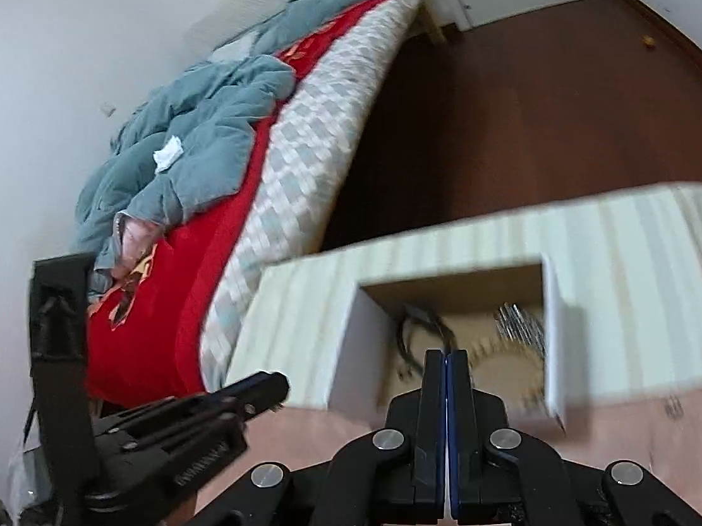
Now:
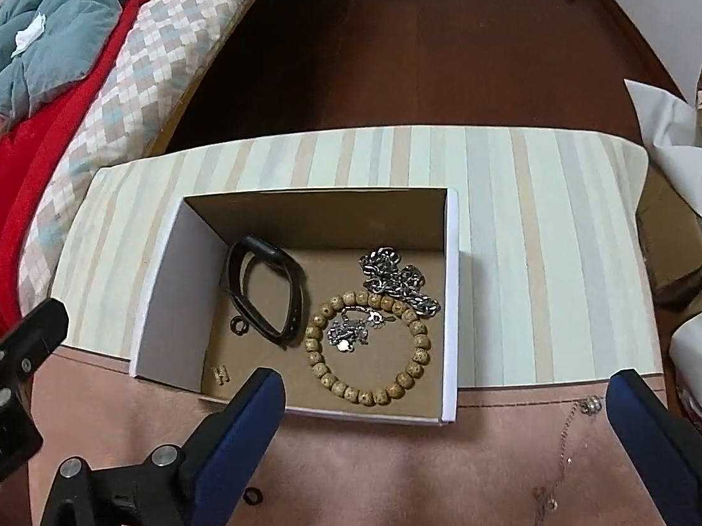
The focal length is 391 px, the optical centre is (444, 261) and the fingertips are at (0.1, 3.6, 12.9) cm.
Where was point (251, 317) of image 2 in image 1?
[414, 365]
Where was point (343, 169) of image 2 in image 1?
[475, 253]
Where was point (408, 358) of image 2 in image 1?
[533, 386]
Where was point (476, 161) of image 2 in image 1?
[573, 232]
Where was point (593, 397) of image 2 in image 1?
[676, 401]
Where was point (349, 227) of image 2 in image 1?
[480, 293]
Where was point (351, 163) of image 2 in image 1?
[480, 247]
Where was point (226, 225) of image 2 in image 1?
[388, 301]
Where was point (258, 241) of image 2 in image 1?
[414, 310]
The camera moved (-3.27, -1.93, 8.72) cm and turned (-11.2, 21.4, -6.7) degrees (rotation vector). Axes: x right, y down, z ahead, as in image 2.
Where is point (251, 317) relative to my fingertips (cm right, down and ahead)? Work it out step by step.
Same point in image 1: (414, 365)
Lens distortion: large, but it mostly cancels out here
With the camera's turn undone = (414, 365) rotated by (11.2, -21.4, 6.7) degrees = (250, 279)
Parallax in y = 279 - 317 = -38 px
Pixels from centre = 279 - 261 = 18 px
Depth = (focal length * move down - pixels from centre * move ahead) / parallax = (391 * (-1.93) - 18 * 8.72) / (-38) = (-754.63 - 156.96) / (-38) = -911.59 / (-38) = 24.0 cm
Right of the camera ≈ -13.1 cm
Down from the camera ≈ 3.9 cm
Offset = (right, down, depth) - fingertips = (-13.1, 3.9, 24.0) - (0.1, 3.6, 12.9) = (-13.2, 0.3, 11.1) cm
Between the fingers? no
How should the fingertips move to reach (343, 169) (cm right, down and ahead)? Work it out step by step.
Same point in image 1: (475, 253)
Lens distortion: too large to triangulate
Depth by eye ≈ 30.3 cm
Right of the camera ≈ -8.2 cm
Down from the camera ≈ -7.4 cm
Offset = (right, down, depth) - fingertips = (-8.2, -7.4, 30.3) - (0.1, 3.6, 12.9) = (-8.3, -11.0, 17.4) cm
Between the fingers? no
